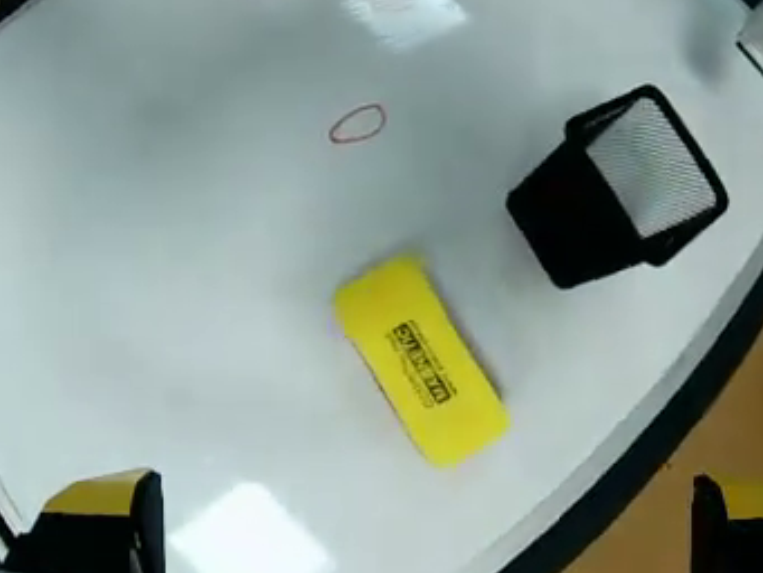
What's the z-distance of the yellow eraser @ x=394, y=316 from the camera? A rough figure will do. Looks like 24 cm.
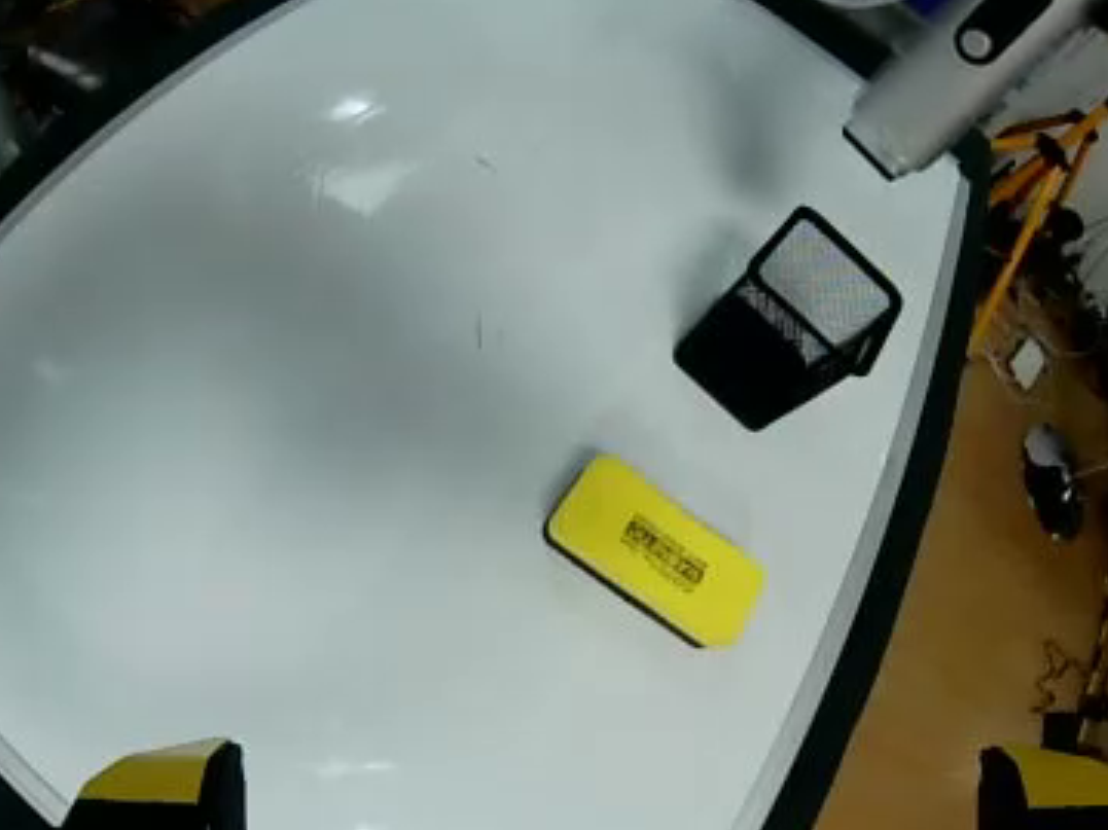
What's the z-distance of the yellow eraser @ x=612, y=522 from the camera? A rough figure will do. Looks like 31 cm.
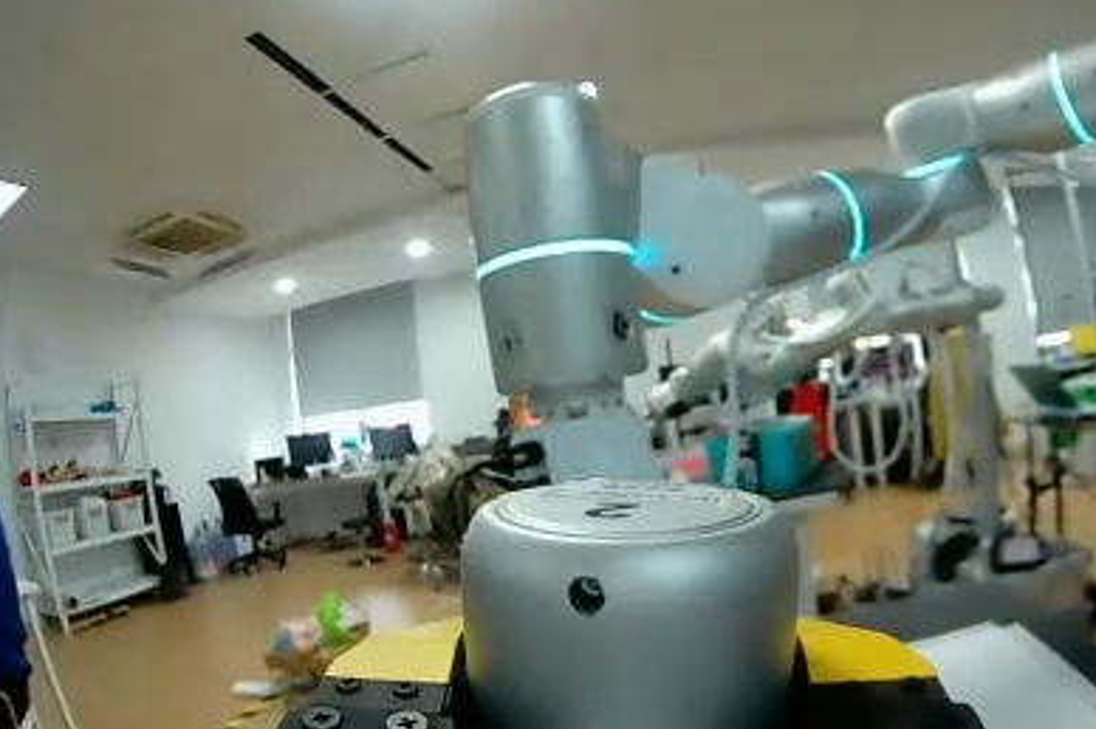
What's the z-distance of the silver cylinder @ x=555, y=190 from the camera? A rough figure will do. Looks like 33 cm.
